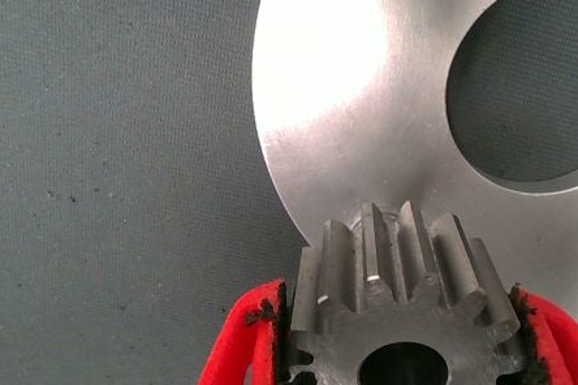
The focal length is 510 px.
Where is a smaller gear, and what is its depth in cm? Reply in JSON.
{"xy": [401, 367], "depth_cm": 8.9}
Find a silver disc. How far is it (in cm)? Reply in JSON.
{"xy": [340, 125], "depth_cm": 11.7}
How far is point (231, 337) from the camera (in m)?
0.08
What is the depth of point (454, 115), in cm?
12.3
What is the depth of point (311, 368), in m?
0.08
